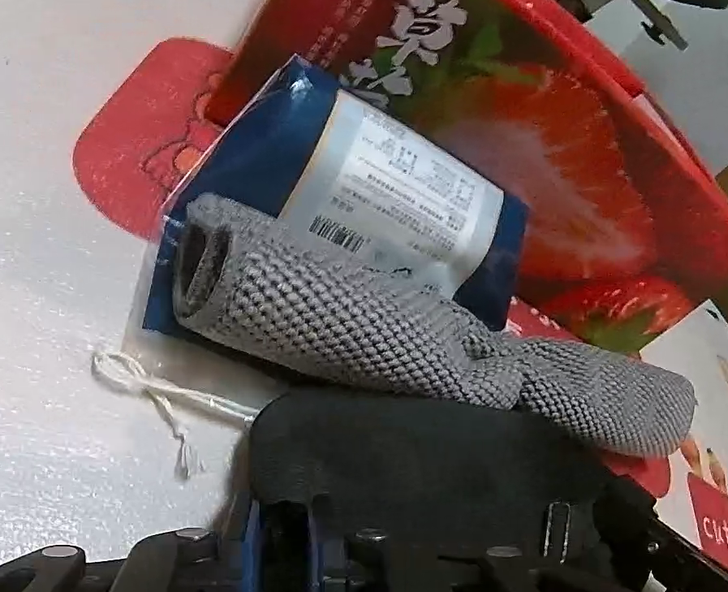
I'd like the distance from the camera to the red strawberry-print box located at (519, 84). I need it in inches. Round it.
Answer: 10 inches from the camera.
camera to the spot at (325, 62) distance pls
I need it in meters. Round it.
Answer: I'd say 0.25 meters.
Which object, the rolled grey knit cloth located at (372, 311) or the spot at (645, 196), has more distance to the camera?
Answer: The spot at (645, 196).
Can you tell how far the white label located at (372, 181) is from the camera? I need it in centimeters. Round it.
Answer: 24 centimeters, roughly.
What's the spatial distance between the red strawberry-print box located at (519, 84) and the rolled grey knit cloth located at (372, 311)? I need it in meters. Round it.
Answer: Roughly 0.14 meters.
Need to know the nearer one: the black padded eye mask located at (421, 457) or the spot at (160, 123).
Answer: Going with the black padded eye mask located at (421, 457).
